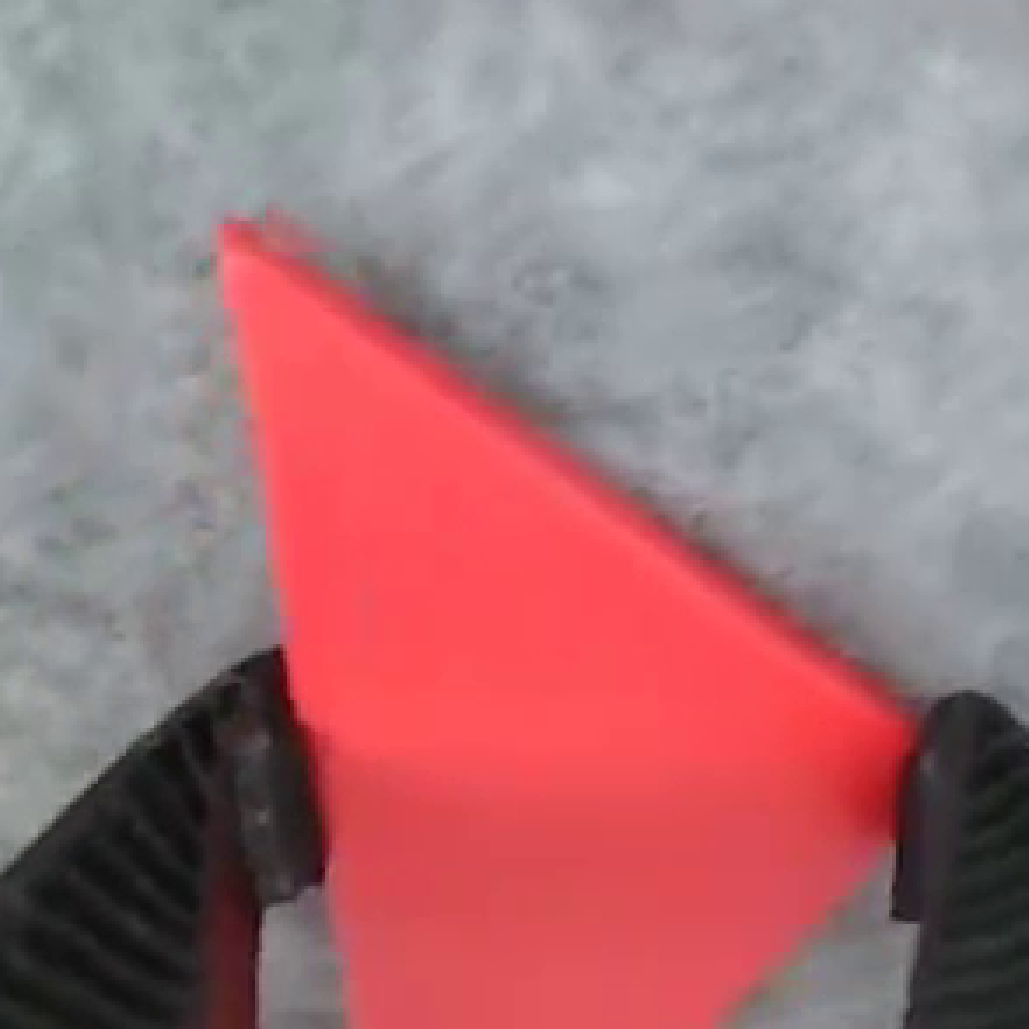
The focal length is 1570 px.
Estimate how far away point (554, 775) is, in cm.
11.6
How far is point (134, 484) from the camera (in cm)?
11.4
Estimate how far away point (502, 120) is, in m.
0.103
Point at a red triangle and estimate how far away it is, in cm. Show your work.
Position in the image: (603, 782)
Endpoints: (320, 769), (858, 678)
Apparent size = √((858 − 320)² + (769 − 678)²) = 546 px
Physical size ≈ 4.0 cm
Depth = focal length × physical size / apparent size = 1570 × 4.0 / 546 = 11.5 cm
